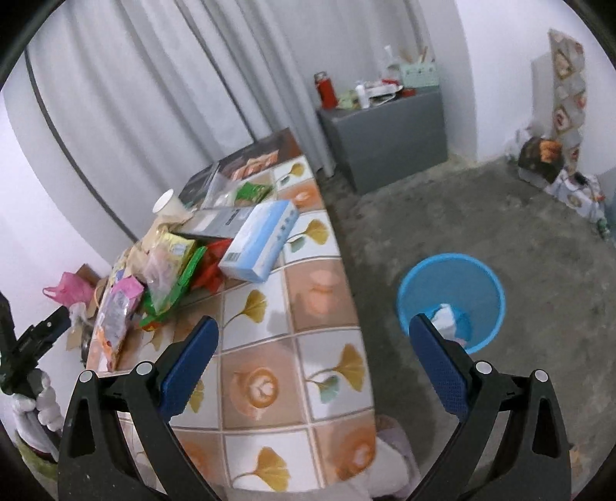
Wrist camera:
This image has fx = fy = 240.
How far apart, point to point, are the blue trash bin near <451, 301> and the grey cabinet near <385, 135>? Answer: Straight line: 707 mm.
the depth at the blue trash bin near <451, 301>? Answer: I'd say 602 mm.
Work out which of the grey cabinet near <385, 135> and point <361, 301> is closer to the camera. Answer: Pretty sure it's point <361, 301>.
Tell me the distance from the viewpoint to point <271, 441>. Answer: Somewhere near 165 mm.
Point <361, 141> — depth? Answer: Somewhere near 896 mm.
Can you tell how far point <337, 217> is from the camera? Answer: The camera is 1049 mm from point <337, 217>.
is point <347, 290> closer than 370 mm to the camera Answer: Yep
